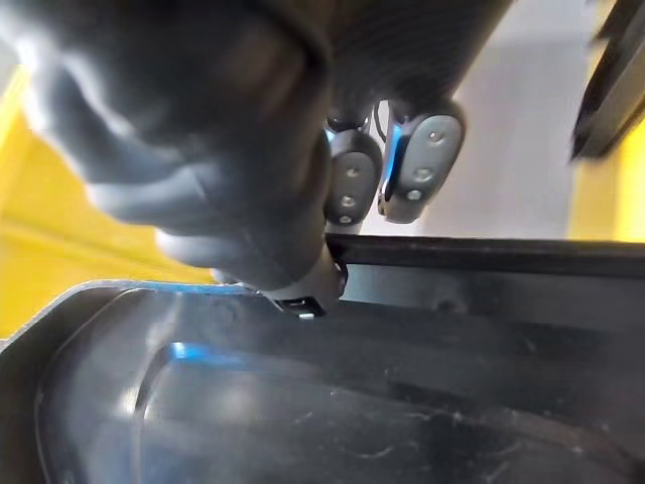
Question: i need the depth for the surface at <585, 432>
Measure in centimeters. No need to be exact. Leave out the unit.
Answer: 11

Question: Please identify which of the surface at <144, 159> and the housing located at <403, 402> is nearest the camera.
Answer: surface at <144, 159>

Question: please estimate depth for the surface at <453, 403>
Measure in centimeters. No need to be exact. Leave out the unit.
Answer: 13

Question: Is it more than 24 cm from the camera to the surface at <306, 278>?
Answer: No

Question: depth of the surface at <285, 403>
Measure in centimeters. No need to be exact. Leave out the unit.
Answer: 17

